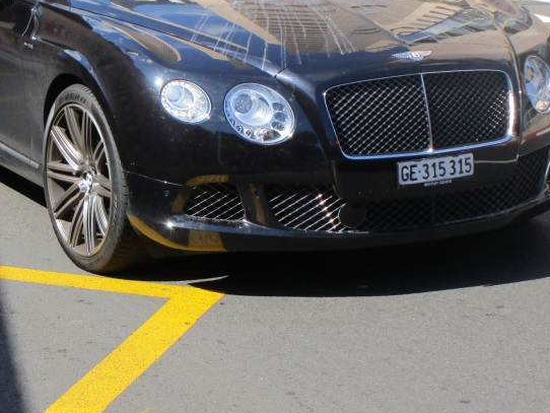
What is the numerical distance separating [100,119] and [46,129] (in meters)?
0.56

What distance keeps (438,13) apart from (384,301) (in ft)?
4.19

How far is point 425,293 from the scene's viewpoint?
19.3ft

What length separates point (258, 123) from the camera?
5.58 meters

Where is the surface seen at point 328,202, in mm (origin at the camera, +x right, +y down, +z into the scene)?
(196, -16, 5626)

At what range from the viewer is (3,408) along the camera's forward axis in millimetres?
4903

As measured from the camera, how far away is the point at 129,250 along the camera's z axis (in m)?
6.00

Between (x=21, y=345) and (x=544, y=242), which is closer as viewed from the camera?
(x=21, y=345)

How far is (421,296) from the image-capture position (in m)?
5.84

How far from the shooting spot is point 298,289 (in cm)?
600

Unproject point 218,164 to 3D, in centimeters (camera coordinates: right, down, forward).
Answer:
(-21, -15, 558)

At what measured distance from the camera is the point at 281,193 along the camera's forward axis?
5.62 meters

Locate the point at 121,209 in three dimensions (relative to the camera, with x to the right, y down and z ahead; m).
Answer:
(-0.60, 0.01, 5.88)

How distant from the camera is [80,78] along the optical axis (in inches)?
240

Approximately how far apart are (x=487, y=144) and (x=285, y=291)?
0.97 m

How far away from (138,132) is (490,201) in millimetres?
1392

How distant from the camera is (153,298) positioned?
5.94 metres

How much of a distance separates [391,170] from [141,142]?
0.95m

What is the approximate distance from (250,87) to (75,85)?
901 mm
